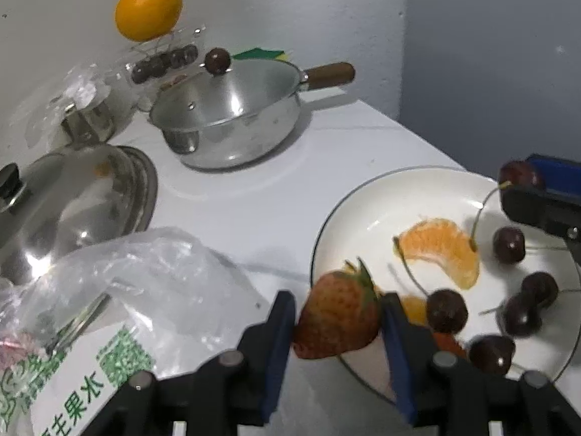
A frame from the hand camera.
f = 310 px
The whole orange located at [149, 9] and the strawberry located at [341, 313]: distance (inches)? Answer in JSON.
Answer: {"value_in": 15.6}
What would you say the width of the strawberry located at [341, 313] is (inches)? Answer in JSON.
Answer: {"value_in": 1.2}
Do you think the strawberry located at [341, 313] or the white plate located at [380, 209] is closer to the camera? Answer in JSON.
Answer: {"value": "strawberry"}
